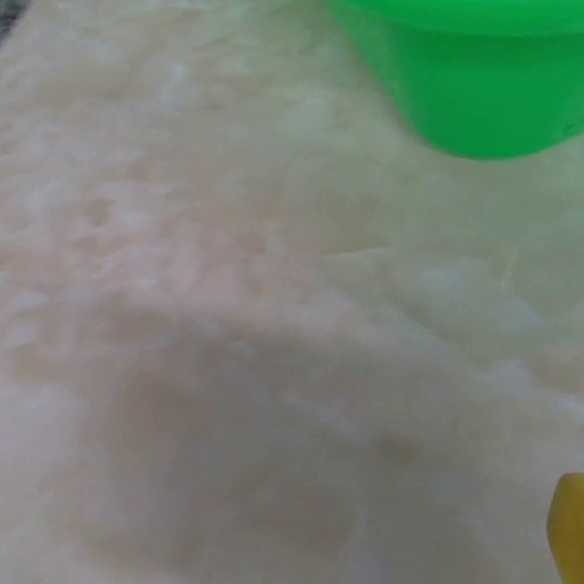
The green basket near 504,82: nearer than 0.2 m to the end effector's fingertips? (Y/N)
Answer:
Y
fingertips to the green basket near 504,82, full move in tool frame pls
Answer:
0.065 m to the right; 0.055 m up; 0.096 m forward
